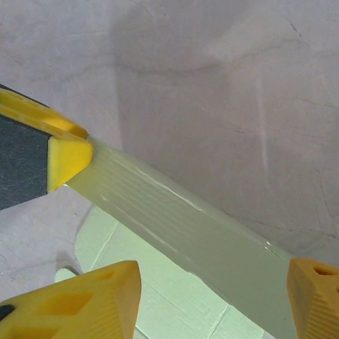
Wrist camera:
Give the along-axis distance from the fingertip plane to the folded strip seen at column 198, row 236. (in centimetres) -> 6.1
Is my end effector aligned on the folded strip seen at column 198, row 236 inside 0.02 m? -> No.
